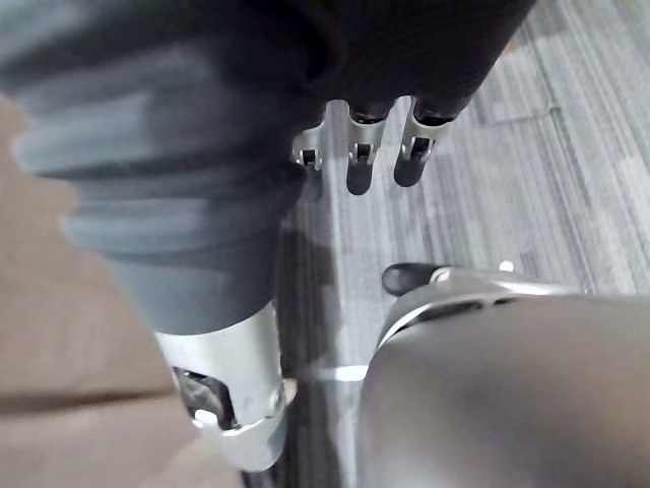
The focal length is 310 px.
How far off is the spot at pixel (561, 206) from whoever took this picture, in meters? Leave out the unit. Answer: 0.569
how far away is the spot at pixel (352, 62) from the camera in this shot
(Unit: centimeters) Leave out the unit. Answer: 5.7
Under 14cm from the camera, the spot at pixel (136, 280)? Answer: yep
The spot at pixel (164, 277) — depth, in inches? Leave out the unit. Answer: 2.6
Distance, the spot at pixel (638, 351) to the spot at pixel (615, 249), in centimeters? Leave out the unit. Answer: 62.9
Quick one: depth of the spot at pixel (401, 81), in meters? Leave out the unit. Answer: 0.072
